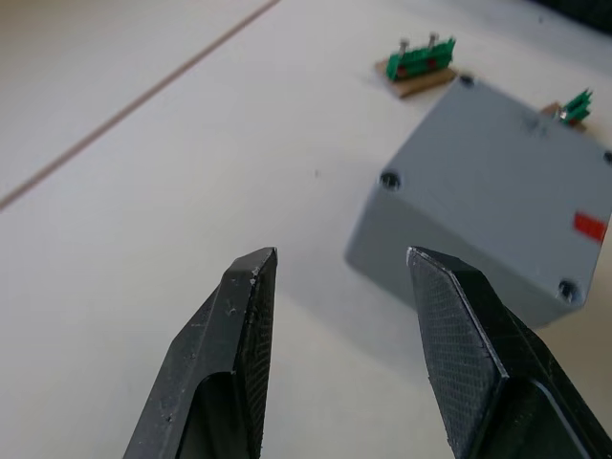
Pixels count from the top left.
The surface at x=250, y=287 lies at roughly 72 mm from the camera.
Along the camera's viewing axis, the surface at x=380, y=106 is 221 mm out.
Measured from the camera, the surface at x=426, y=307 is 89 mm away.
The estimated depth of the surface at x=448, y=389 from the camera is 73 mm.
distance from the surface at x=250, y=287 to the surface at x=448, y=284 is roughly 39 mm
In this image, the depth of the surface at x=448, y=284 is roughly 75 mm.
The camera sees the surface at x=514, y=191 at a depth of 128 mm.
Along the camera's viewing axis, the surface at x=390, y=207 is 125 mm out.
